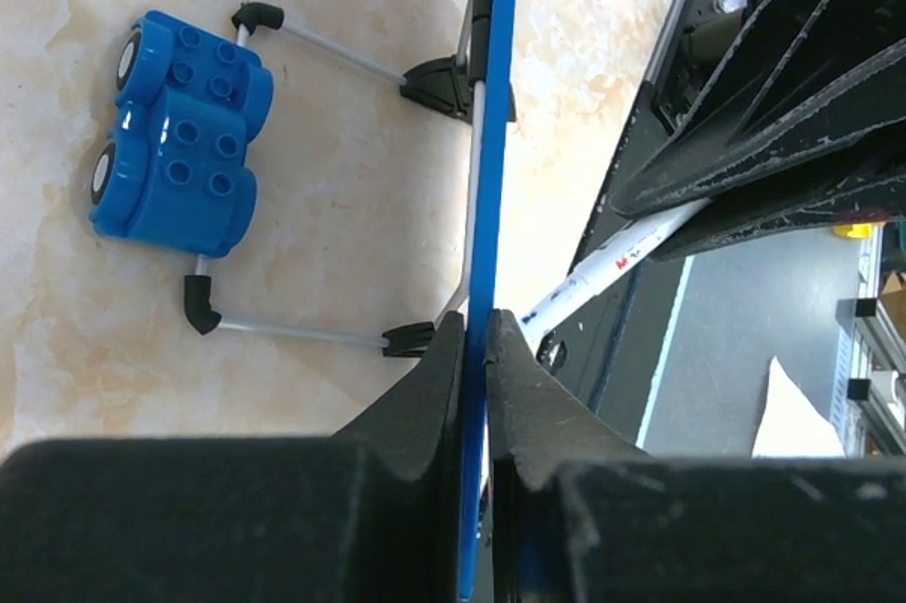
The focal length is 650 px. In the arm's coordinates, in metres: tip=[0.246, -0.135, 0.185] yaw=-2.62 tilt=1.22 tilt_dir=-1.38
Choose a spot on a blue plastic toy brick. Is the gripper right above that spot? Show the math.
Blue plastic toy brick: pixel (173, 181)
Spot straight below the gripper: (208, 354)
Gap right in the picture ≈ -0.034 m
Gap up in the picture ≈ 0.060 m
Picture right, in the arm's axes = (cos(yaw), sin(yaw)) = (cos(-2.62), sin(-2.62)) = (-0.867, -0.498)
Picture up, in the arm's axes = (-sin(yaw), cos(yaw)) = (0.498, -0.867)
Move = gap right × picture right + gap up × picture up = -0.034 × (-0.867, -0.498) + 0.060 × (0.498, -0.867) = (0.059, -0.035) m
Goal = tip + move = (0.246, -0.135) + (0.059, -0.035) = (0.305, -0.170) m
Length of the move = √(0.059² + (-0.035)²) = 0.069 m
Lined up (within 0.02 m)? 0.069 ≥ 0.02, so no
